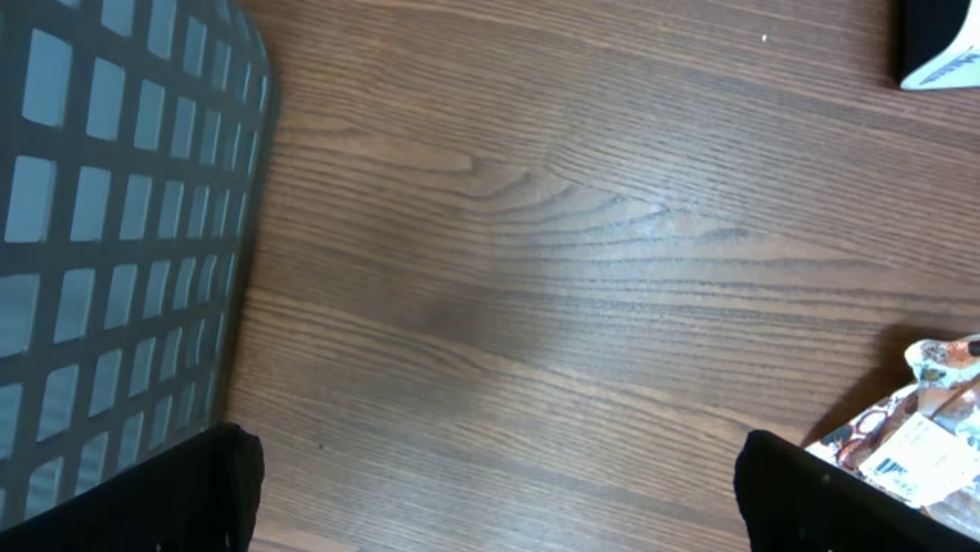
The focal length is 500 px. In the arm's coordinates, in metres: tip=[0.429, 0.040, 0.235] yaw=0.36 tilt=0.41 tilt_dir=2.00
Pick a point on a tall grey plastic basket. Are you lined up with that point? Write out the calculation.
Tall grey plastic basket: at (138, 86)
Going straight down, the gripper lands at: (500, 310)
Error right in the picture: about -0.140 m
Error up in the picture: about 0.101 m
Picture right, in the arm's axes = (cos(yaw), sin(yaw)) = (cos(0.36), sin(0.36)) = (0.936, 0.352)
Picture up, in the arm's axes = (-sin(yaw), cos(yaw)) = (-0.352, 0.936)
Move = error right * picture right + error up * picture up = -0.140 * (0.936, 0.352) + 0.101 * (-0.352, 0.936) = (-0.167, 0.045) m
New position = tip + move = (0.429, 0.040) + (-0.167, 0.045) = (0.262, 0.085) m
Length of the move = sqrt((-0.167)^2 + 0.045^2) = 0.173 m
Lined up (within 0.02 m)? 0.173 >= 0.02, so no
